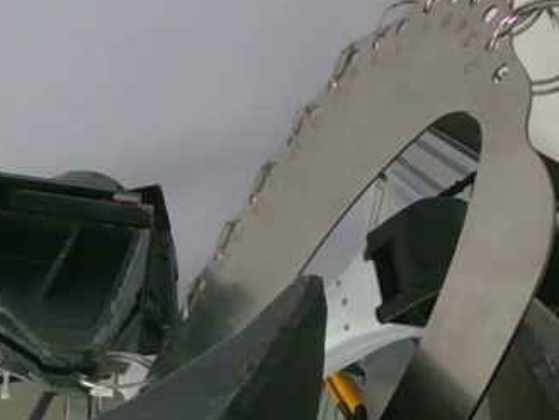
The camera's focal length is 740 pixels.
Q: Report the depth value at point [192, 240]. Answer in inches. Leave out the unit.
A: 32
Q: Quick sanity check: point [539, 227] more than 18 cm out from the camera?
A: no
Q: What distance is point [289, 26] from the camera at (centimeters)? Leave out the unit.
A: 72
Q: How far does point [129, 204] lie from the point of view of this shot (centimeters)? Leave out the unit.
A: 29
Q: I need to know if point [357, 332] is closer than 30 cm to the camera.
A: no
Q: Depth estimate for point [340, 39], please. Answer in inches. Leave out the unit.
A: 29
